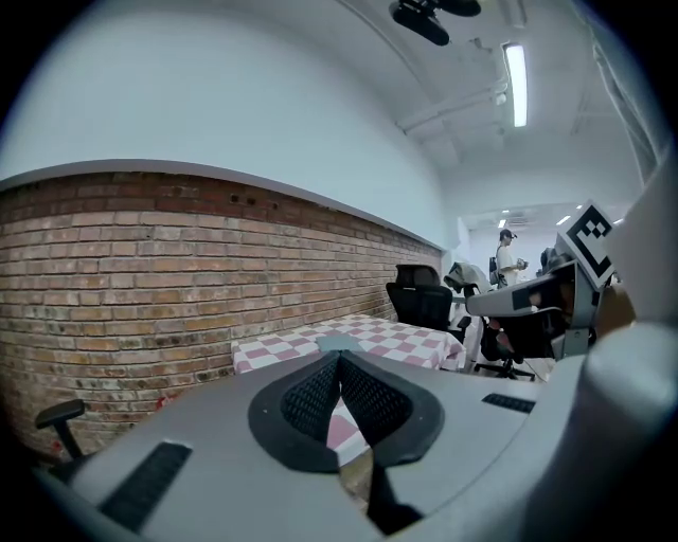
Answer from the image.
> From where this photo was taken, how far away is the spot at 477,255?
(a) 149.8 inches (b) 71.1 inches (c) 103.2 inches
a
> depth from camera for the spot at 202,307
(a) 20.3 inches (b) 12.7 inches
a
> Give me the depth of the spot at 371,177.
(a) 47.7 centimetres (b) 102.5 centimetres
b
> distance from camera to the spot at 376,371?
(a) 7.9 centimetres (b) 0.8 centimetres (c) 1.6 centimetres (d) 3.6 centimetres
a
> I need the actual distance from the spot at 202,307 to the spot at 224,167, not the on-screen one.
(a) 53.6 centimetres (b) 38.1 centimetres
a
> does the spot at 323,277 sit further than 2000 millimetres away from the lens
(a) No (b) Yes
a
